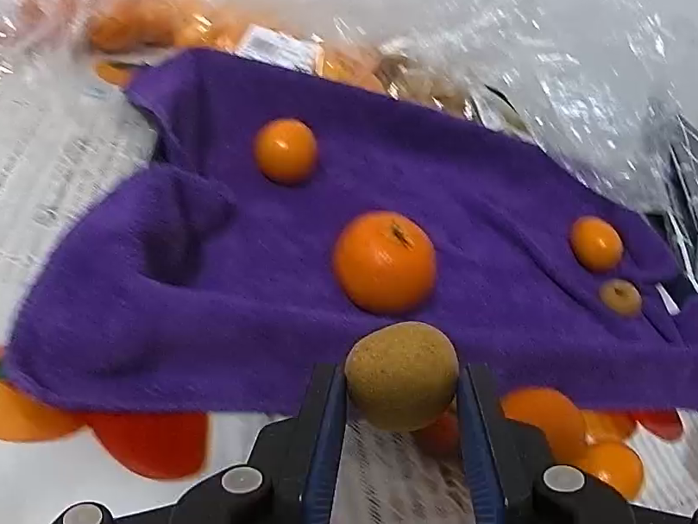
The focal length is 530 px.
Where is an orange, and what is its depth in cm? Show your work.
Position in the image: (381, 257)
Endpoints: (333, 263), (435, 263)
Apparent size = 435 - 333 = 102 px
Actual size: about 4.1 cm
Distance = focal length * actual size / apparent size = 530 * 4.1 / 102 = 21.3 cm
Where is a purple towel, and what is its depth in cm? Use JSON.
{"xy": [223, 316], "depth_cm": 14.9}
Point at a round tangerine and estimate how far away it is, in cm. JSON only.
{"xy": [597, 242], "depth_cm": 32.9}
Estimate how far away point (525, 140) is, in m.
0.38
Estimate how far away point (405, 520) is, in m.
0.16
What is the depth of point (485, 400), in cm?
10.2
